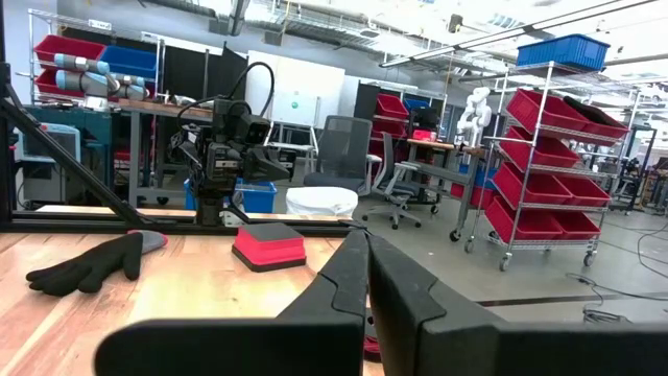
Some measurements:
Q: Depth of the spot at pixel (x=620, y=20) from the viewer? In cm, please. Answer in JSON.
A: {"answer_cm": 388.1}
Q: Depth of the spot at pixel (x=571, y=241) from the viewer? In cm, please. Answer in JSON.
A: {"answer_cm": 309.0}
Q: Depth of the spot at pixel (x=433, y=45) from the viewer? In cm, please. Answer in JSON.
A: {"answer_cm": 548.5}
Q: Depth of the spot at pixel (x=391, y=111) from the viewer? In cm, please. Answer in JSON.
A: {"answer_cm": 415.6}
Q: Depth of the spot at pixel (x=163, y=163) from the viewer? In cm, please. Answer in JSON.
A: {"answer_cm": 261.1}
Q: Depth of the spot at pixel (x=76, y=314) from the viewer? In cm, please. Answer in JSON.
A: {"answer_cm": 41.0}
